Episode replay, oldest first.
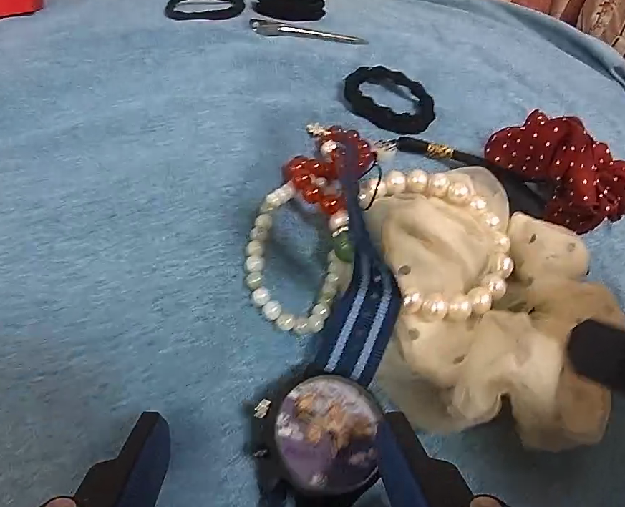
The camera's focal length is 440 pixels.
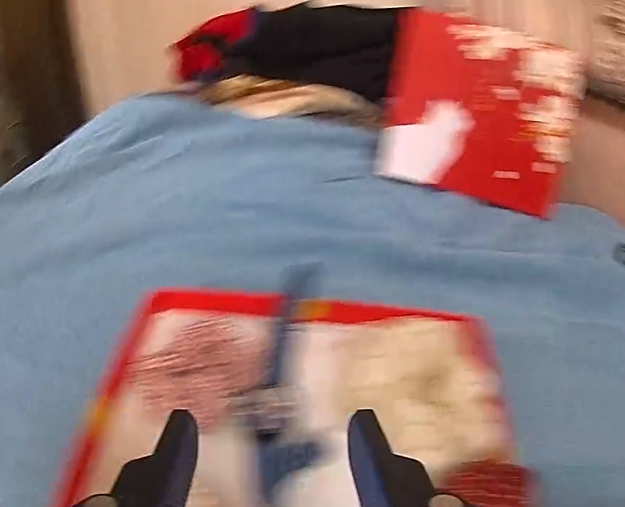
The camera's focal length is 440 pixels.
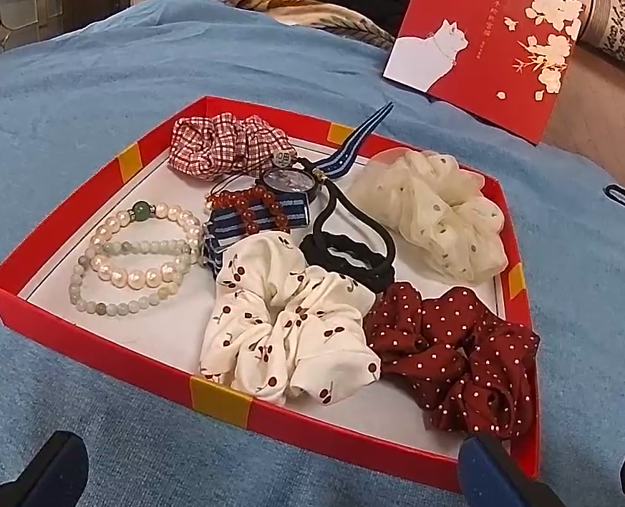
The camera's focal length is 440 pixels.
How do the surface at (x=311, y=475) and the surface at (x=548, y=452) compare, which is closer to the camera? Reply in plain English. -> The surface at (x=311, y=475) is in front.
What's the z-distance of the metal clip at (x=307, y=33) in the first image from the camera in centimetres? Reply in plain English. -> The camera is 27.5 cm from the metal clip at (x=307, y=33) in the first image.
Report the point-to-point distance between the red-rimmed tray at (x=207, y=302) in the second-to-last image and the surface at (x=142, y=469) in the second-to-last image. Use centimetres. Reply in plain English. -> Looks like 26.3 cm.
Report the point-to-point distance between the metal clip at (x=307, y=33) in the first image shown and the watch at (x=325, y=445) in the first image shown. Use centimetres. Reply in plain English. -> ~26.0 cm
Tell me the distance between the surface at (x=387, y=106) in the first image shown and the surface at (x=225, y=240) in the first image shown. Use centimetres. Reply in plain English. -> Somewhere around 13.8 cm.
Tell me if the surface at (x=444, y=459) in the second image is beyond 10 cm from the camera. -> Yes
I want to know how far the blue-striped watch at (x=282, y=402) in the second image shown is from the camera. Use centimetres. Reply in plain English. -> The camera is 27.4 cm from the blue-striped watch at (x=282, y=402) in the second image shown.
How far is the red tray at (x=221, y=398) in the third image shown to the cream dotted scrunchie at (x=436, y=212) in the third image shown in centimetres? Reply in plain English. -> The distance is about 17.2 cm.
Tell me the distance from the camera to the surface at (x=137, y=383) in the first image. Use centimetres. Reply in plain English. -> Roughly 11.6 cm from the viewpoint.
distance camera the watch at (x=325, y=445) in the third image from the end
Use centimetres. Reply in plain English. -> Somewhere near 11.3 cm.
